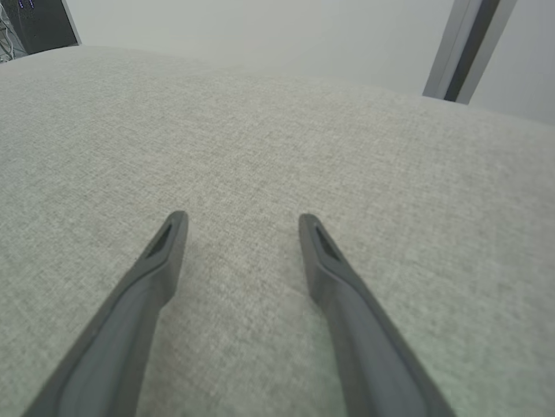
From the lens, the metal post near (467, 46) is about 0.440 meters away.
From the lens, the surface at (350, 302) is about 0.074 meters away.
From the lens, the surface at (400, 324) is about 0.090 meters away.
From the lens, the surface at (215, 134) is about 0.171 meters away.
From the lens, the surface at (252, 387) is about 0.076 meters away.
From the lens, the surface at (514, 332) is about 0.090 meters away.
